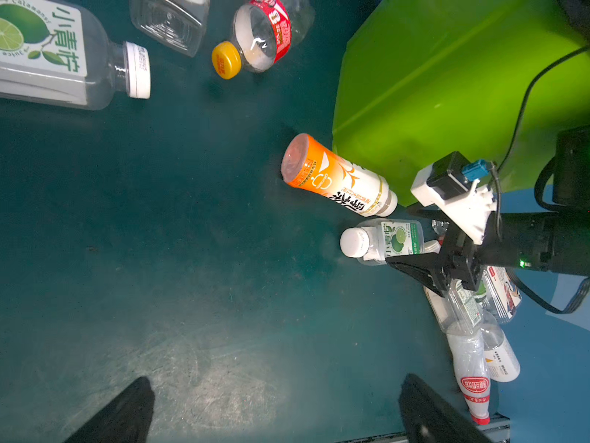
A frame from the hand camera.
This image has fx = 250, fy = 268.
**Tell me: right or left, which direction moves the gripper away from the lime-labelled bottle at x=38, y=52?**
right

**Assuming the fingertips can cover 7.2 in in a straight line, is the orange cap at x=225, y=54 too far for them to reach? Yes or no?**
Yes

**Approaching the lime-labelled bottle at x=38, y=52: gripper up or down in frame?**
up

